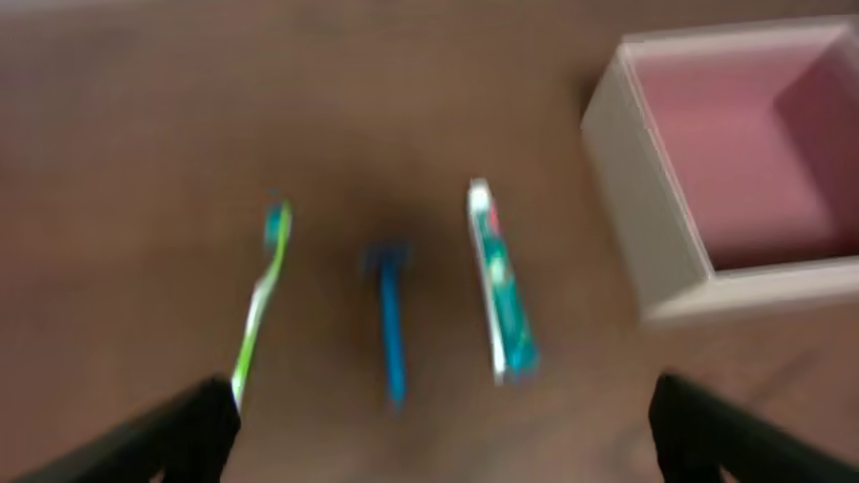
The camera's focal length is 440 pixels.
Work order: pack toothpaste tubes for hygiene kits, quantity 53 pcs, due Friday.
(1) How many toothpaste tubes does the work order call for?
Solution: 53 pcs
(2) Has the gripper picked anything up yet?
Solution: No, its fingers are open and it isn't holding anything.
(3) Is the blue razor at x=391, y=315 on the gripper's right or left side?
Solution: left
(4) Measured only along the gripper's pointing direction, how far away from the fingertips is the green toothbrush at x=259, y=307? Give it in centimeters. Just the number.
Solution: 20.5
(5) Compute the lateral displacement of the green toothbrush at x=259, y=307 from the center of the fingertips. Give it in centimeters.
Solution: 13.2 to the left
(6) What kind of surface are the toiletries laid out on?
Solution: They are lying on a plain brown surface.
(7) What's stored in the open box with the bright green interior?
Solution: The box's interior is pink, not green, and no contents are visible.
